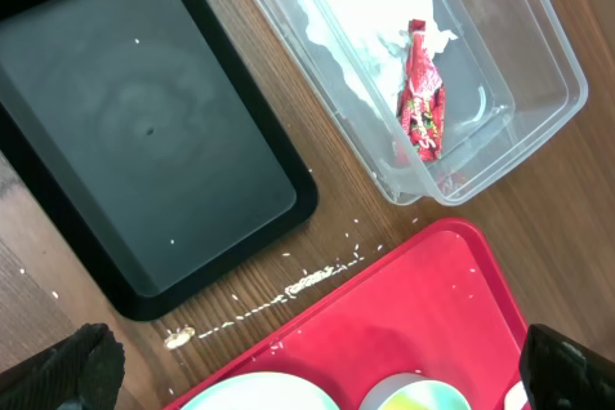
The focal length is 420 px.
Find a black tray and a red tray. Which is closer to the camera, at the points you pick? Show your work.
Black tray: pixel (112, 98), depth: about 34.9 cm
Red tray: pixel (422, 317), depth: about 43.6 cm
Compare the depths: 34.9 < 43.6
Closer to the camera: black tray
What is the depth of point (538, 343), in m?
0.088
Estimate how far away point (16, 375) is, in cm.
6.8
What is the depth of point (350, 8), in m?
0.394
